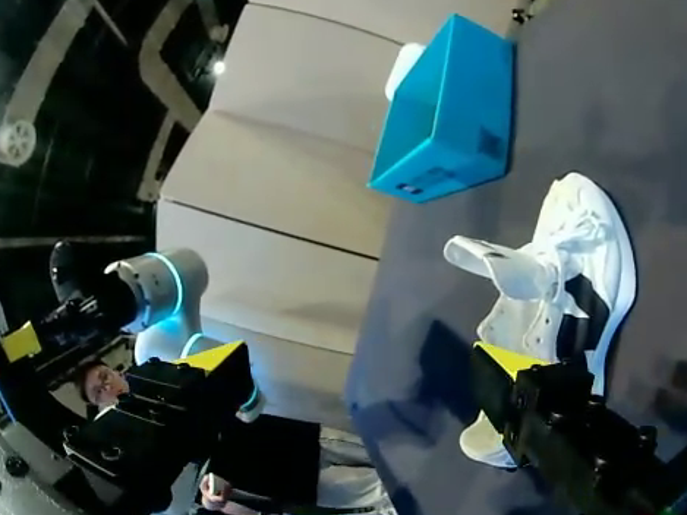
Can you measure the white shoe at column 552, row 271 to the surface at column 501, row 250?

0.053 m

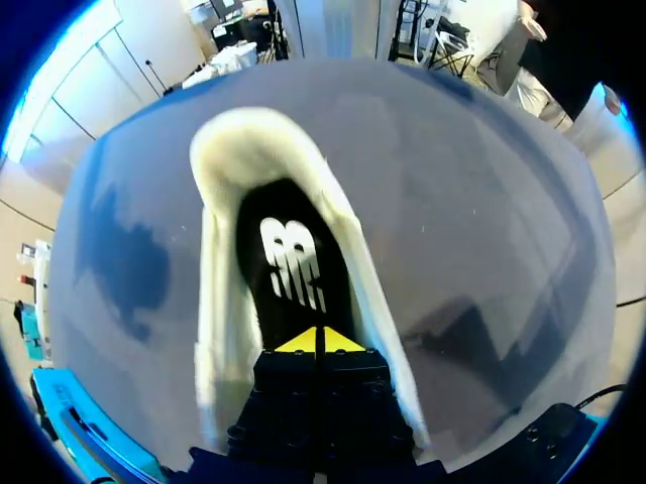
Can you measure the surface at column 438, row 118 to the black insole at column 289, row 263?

0.249 m

